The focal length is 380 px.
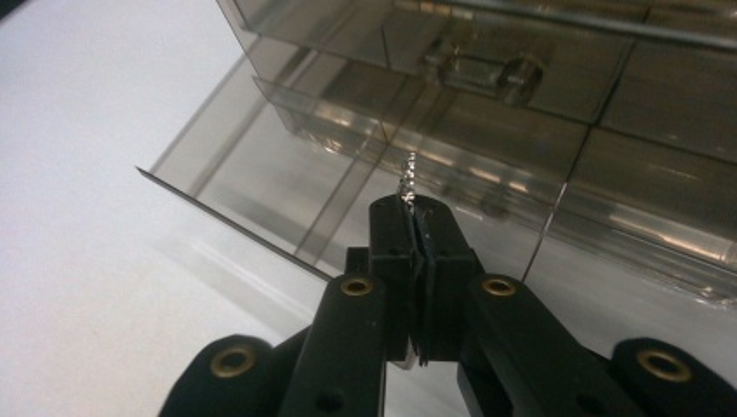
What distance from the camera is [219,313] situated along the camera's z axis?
18.4cm

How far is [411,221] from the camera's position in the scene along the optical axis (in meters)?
0.097

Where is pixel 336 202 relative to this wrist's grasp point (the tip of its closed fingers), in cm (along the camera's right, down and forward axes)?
(-2.6, -1.0, 9.0)

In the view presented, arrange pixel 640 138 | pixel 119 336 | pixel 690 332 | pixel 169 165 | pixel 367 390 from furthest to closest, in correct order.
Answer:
pixel 169 165 > pixel 119 336 > pixel 690 332 > pixel 640 138 > pixel 367 390

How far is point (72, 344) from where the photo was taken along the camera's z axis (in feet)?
0.626

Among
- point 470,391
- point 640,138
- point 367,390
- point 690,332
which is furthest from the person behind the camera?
point 690,332

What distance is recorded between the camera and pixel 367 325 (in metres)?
0.061

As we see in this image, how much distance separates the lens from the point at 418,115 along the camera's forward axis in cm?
15.0

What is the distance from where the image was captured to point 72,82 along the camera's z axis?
1.013 ft

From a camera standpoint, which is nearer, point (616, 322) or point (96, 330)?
point (616, 322)

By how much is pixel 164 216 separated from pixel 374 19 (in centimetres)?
16.8

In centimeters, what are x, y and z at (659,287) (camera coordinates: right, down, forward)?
(11.9, 3.2, 15.3)

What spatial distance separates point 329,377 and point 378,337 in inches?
0.41

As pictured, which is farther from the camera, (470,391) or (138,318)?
(138,318)

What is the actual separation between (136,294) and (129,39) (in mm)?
246

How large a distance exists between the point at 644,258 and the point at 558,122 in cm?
8.6

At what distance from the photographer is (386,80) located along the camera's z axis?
0.145 metres

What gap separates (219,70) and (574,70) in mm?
251

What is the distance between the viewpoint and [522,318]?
63 mm

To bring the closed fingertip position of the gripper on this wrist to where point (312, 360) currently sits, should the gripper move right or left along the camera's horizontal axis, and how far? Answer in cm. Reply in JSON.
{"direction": "left", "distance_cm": 1.7}

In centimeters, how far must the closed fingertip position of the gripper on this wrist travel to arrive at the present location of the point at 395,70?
6.3

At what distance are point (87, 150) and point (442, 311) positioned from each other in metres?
0.288

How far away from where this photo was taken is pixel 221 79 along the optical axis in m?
0.274

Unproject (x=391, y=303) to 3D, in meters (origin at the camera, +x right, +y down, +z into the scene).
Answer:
(0.005, 0.020, 0.080)

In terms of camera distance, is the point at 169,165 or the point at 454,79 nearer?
the point at 454,79

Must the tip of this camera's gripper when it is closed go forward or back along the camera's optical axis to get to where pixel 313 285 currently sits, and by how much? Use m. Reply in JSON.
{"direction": "forward", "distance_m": 0.069}

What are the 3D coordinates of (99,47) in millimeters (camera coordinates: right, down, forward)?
(-234, -140, 328)
